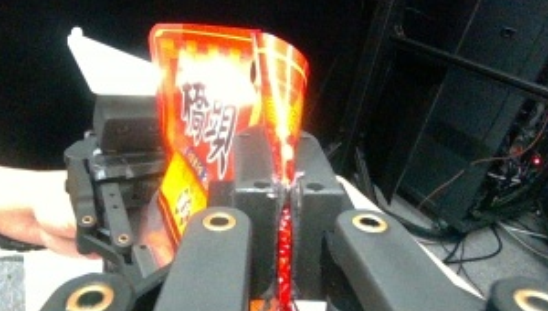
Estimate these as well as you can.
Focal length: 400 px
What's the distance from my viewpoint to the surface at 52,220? about 0.255 m
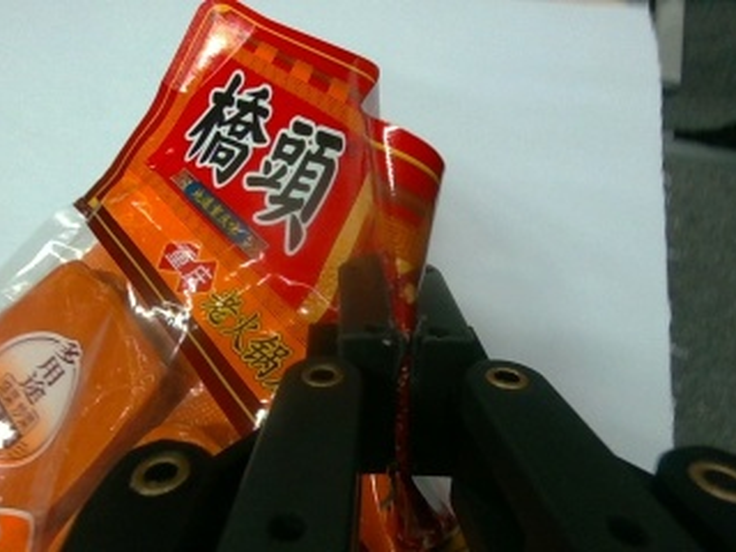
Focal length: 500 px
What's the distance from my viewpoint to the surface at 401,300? about 0.094 m
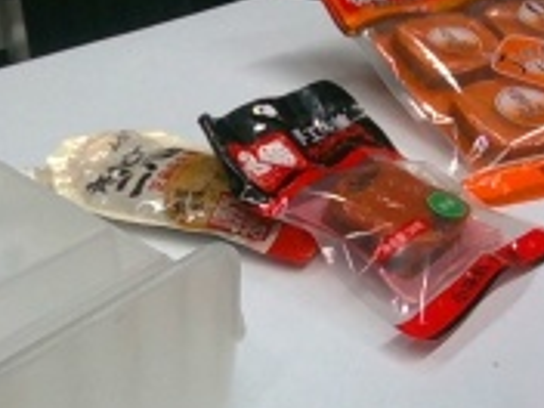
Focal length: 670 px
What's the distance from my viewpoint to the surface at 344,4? about 0.456 m
